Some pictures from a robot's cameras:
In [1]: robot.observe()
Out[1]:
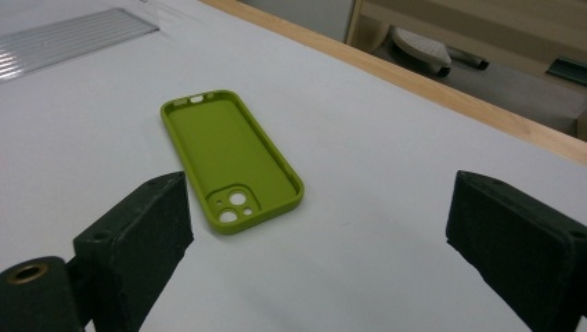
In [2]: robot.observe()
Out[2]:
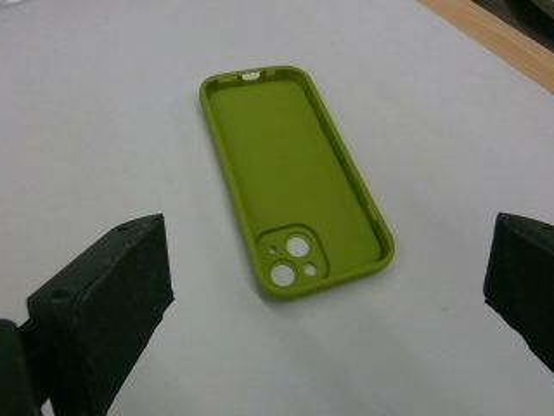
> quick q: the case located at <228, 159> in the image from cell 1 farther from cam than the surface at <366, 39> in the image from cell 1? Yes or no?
No.
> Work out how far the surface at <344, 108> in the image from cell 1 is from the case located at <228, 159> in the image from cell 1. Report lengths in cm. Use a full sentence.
The straight-line distance between the surface at <344, 108> in the image from cell 1 and the case located at <228, 159> in the image from cell 1 is 14.5 centimetres.
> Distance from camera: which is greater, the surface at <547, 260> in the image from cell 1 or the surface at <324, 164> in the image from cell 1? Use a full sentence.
In terms of distance to the camera, between the surface at <547, 260> in the image from cell 1 and the surface at <324, 164> in the image from cell 1 the larger belongs to the surface at <324, 164> in the image from cell 1.
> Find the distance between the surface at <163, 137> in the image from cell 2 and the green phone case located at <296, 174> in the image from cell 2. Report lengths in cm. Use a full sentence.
The real-world distance between the surface at <163, 137> in the image from cell 2 and the green phone case located at <296, 174> in the image from cell 2 is approximately 8.4 centimetres.
